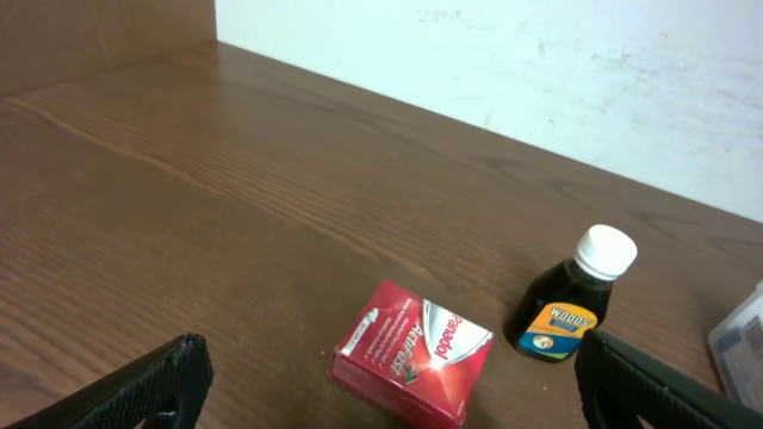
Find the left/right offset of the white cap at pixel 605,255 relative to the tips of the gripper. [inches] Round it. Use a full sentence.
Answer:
For the fingers to line up with the white cap at pixel 605,255, the hand should shift 5in to the right.
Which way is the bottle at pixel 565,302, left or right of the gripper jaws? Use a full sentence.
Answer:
To reach the bottle at pixel 565,302, the hand has to go right.
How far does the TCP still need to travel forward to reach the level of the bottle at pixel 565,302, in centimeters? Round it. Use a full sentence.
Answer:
The forward offset of the bottle at pixel 565,302 from the gripper's fingertips along the gripper's pointing direction is 13cm.
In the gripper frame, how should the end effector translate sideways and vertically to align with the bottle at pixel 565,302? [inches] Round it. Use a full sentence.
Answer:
To center the bottle at pixel 565,302 on the tool axis, the gripper moves 5in to the right and 4in down.
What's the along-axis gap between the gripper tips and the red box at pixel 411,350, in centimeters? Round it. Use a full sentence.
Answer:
The red box at pixel 411,350 lies ahead of the gripper tips, along the gripper axis, by 11cm.
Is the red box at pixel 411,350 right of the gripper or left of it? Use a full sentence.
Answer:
With respect to the fingers, the red box at pixel 411,350 is located on the right.
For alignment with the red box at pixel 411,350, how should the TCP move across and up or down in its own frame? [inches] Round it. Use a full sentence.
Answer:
In gripper coordinates, pointing the fingers straight at the red box at pixel 411,350 calls for a shift of 1in to the right and 4in down.
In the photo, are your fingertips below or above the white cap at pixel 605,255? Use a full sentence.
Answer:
The fingertips appear below the white cap at pixel 605,255 in the photo.
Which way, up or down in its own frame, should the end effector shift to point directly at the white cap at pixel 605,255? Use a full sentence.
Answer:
In the gripper's frame, pointing straight at the white cap at pixel 605,255 requires the gripper to move down.
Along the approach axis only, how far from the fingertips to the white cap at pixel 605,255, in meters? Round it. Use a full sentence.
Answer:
Ignoring sideways offset, the white cap at pixel 605,255 is ahead of the fingertips along the gripper's pointing direction by 0.13m.
